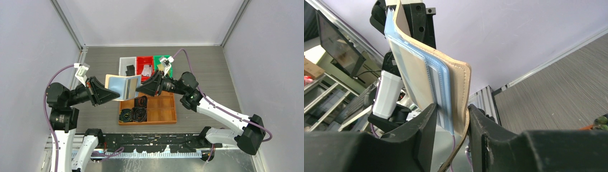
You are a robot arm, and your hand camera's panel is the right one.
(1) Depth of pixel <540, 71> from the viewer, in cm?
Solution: Approximately 61.9 cm.
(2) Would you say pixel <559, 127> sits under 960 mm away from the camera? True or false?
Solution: True.
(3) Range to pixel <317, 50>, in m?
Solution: Approximately 3.601 m.
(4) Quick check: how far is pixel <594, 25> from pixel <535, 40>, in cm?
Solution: Approximately 21.9 cm.
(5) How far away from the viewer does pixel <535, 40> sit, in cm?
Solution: Approximately 65.2 cm.
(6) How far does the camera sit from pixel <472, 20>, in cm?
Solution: Approximately 61.9 cm.
